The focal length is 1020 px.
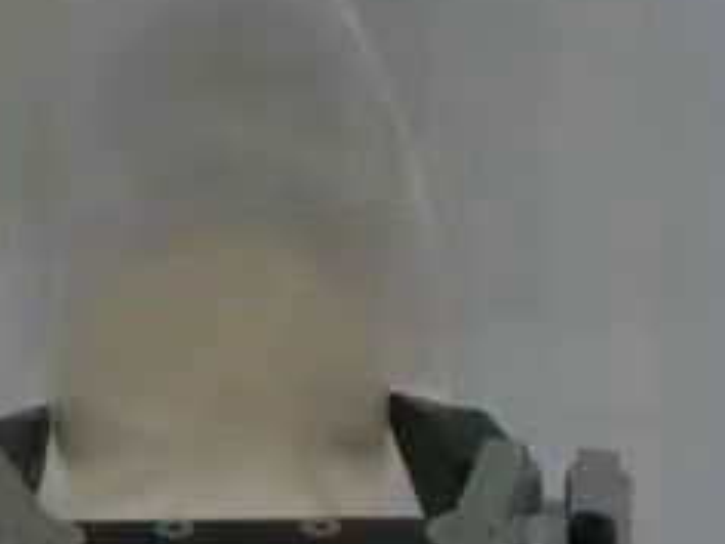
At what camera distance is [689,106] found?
0.32m

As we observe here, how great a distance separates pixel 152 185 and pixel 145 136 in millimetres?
12

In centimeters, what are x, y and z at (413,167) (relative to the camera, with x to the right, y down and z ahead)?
(1.2, -2.8, 27.6)

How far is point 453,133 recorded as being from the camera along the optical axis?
0.28m

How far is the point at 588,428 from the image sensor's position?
315mm

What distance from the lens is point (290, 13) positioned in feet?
0.81

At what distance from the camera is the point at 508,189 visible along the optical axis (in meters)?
0.29

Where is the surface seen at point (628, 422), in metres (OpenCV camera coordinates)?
(0.076, 0.044, 0.323)

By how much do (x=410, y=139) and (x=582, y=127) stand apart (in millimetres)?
58

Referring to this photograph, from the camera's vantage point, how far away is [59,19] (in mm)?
226

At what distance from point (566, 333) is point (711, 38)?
101mm

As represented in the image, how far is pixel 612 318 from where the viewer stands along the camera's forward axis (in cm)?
31.6

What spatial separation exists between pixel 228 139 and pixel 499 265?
91 millimetres

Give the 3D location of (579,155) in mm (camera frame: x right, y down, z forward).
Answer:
(60, -34, 305)

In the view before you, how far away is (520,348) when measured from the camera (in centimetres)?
30.1

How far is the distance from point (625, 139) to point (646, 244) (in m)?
0.03

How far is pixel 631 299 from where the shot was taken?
0.32 meters
